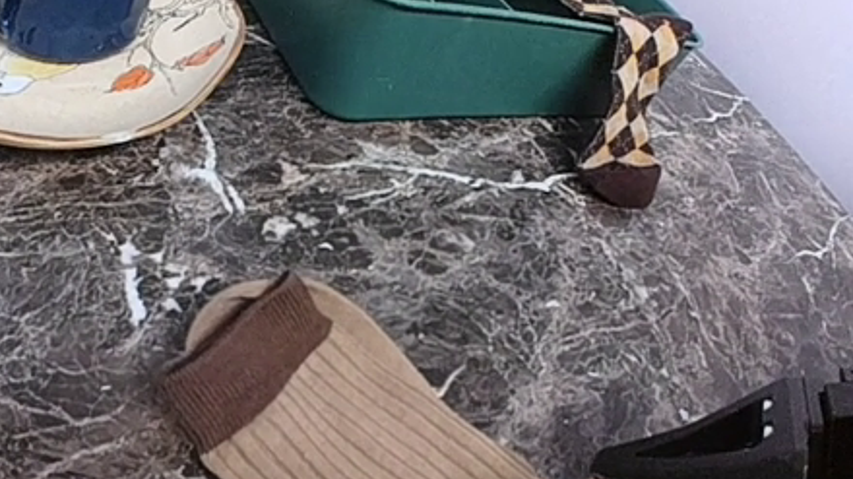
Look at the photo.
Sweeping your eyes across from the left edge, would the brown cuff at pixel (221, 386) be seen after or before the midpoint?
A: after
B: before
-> B
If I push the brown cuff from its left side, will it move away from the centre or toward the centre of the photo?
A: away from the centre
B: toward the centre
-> B
